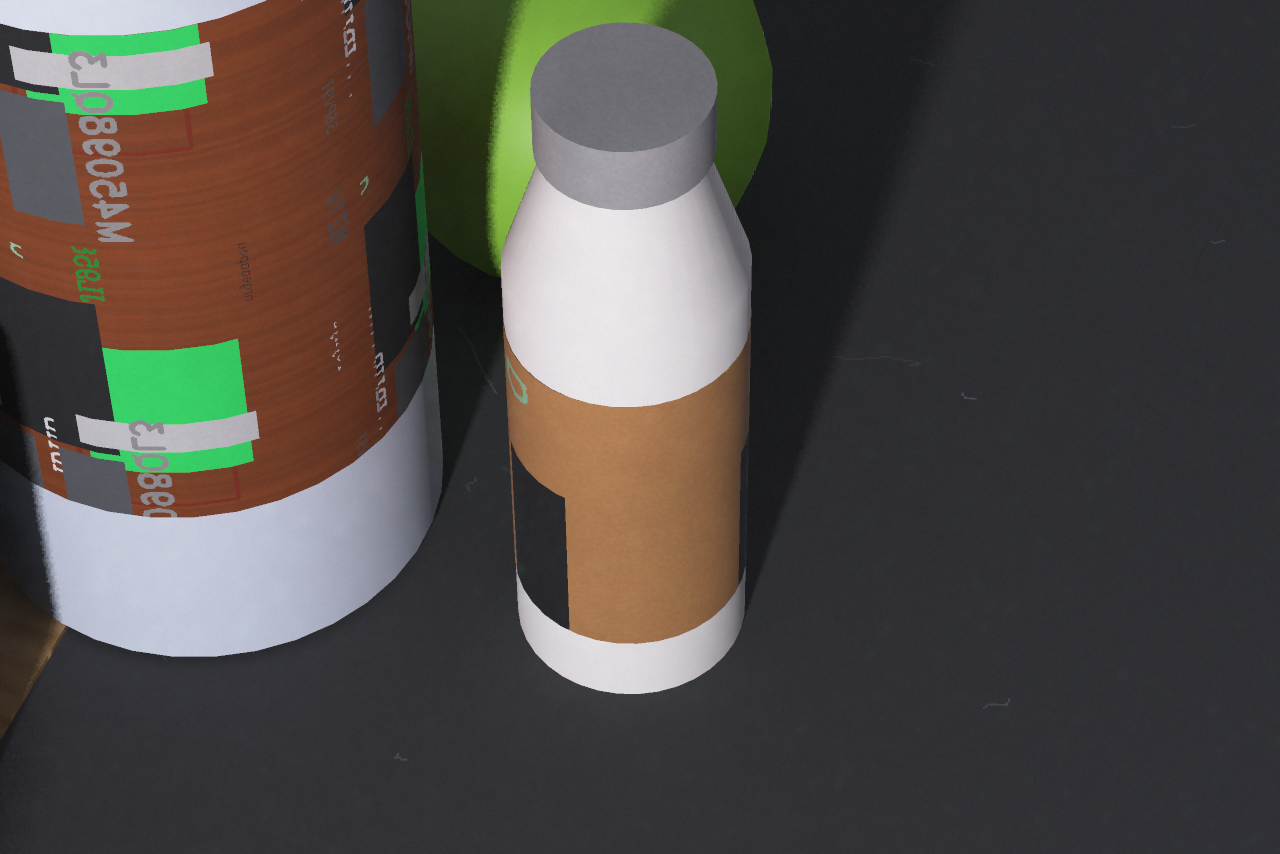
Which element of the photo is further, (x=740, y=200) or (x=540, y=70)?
(x=740, y=200)

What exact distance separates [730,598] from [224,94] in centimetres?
14.9

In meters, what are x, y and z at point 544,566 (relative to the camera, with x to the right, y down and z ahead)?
(-0.017, 0.025, 0.678)

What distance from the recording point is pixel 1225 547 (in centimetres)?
71.8

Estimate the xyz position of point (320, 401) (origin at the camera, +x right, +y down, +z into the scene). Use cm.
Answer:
(-5.5, -0.4, 66.1)

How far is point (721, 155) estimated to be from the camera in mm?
726

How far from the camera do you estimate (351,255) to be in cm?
64.3

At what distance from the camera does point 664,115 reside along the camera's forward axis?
60.6 centimetres

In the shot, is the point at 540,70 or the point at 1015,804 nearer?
the point at 540,70

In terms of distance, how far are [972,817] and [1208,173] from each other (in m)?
0.17

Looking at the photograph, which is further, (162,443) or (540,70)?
(162,443)

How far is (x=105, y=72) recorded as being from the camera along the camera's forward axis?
23.23 inches

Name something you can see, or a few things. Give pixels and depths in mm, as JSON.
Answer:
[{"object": "bottle", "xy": [627, 366], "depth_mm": 629}]

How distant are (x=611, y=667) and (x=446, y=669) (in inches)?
1.25

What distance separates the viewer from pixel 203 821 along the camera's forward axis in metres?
0.68

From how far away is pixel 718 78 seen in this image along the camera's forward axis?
28.39 inches

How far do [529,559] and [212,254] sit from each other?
0.09m

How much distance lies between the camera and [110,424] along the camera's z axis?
0.65 metres
